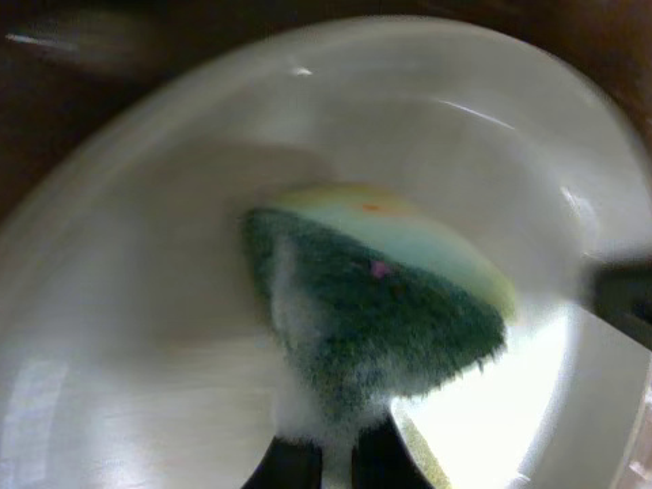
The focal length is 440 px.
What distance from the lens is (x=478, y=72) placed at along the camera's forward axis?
0.357ft

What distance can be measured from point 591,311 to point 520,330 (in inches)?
1.02

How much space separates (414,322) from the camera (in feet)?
0.261

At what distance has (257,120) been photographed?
0.292 ft

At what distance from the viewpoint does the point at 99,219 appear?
0.272 feet

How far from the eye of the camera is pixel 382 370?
77 mm

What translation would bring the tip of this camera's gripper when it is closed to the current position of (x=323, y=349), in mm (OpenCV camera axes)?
(-3, -15, -18)

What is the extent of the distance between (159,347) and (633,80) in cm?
16.0

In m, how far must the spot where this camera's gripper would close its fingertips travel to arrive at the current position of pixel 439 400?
0.051

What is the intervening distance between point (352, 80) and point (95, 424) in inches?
3.50

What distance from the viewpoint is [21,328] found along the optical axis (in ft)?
0.268

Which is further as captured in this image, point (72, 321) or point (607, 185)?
point (607, 185)

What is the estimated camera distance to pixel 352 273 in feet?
0.270

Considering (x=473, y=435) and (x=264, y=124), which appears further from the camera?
(x=473, y=435)

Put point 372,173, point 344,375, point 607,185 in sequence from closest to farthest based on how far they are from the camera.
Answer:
point 344,375, point 372,173, point 607,185

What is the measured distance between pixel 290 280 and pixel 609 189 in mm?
120

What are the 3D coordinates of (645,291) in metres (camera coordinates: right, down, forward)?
(0.097, 0.014, 0.129)

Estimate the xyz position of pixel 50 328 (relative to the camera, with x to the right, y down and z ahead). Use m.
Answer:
(-0.051, 0.016, 0.084)

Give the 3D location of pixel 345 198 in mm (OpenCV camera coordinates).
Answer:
(4, -10, 99)

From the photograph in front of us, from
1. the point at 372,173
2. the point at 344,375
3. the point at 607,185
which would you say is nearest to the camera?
the point at 344,375

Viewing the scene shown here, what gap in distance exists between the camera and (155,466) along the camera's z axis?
3.86 inches

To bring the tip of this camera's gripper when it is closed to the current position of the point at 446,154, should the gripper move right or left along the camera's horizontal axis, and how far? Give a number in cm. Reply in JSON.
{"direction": "right", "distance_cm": 2.8}

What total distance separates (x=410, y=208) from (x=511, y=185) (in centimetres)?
3.5

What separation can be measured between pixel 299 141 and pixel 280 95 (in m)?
0.010

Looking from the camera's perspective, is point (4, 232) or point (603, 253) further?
point (603, 253)

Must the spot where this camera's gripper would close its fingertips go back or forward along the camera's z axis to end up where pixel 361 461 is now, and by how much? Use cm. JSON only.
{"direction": "back", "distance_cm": 3.3}

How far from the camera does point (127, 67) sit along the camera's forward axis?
0.262 ft
